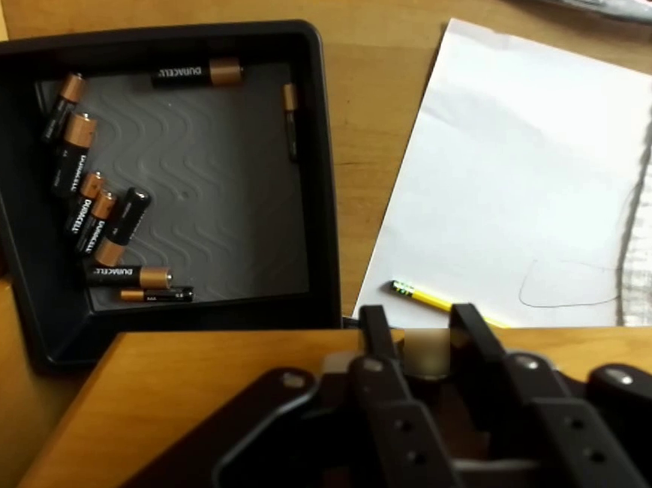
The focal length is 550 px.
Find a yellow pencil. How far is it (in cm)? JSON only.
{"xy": [397, 285], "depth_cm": 35.6}
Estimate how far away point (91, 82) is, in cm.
29.4
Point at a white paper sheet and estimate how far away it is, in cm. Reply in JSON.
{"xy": [503, 226], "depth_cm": 34.2}
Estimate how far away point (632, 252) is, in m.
0.348
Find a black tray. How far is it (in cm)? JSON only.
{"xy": [263, 279], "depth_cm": 33.9}
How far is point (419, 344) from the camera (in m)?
0.161
